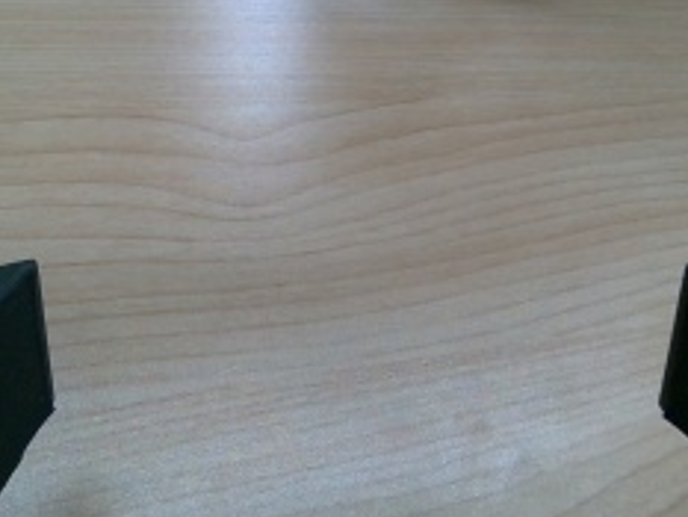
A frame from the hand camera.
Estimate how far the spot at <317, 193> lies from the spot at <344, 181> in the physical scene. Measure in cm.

0.9

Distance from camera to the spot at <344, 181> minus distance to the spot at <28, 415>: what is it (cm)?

8.9

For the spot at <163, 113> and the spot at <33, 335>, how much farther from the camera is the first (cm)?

9.3

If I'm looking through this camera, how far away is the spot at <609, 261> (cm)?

16.9

